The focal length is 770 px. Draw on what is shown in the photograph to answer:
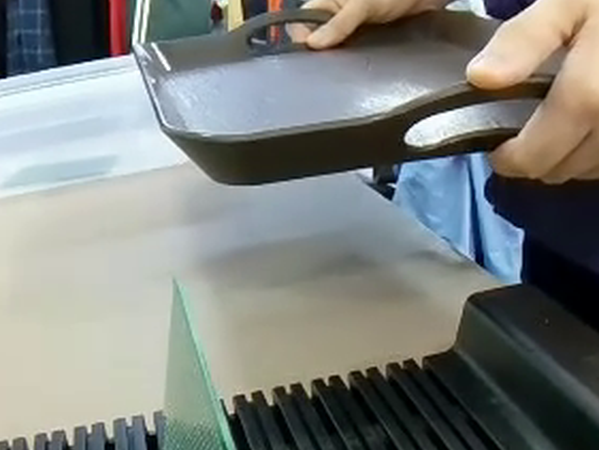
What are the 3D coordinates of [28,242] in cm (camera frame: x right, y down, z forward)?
(-21.5, 1.0, 58.8)

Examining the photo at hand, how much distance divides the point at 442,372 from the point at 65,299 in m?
0.26

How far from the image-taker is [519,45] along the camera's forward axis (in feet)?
1.05

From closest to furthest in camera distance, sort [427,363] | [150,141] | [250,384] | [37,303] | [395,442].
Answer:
[395,442] → [427,363] → [250,384] → [37,303] → [150,141]

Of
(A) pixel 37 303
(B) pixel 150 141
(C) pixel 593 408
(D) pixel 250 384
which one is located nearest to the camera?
(C) pixel 593 408

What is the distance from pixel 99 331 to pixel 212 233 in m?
0.16

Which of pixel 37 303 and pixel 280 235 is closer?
pixel 37 303

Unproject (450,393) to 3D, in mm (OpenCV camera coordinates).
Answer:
(58, 62, 281)

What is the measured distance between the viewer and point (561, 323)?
0.904 feet

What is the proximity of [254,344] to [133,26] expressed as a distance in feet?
5.08

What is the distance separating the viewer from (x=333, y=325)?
0.39 m

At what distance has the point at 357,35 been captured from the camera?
65.3 cm

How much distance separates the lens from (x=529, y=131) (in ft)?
1.08

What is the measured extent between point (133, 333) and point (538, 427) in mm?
233

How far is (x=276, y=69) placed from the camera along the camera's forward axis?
0.60m

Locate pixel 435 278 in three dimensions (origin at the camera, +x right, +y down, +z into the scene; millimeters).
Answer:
(79, 30, 440)

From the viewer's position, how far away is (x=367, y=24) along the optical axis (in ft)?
2.16

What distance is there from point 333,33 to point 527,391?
43.2 centimetres

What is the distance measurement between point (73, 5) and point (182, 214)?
1389mm

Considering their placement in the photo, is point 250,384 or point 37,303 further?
point 37,303

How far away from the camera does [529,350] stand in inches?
10.21

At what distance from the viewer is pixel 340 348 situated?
36.7 centimetres

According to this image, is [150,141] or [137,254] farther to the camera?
[150,141]
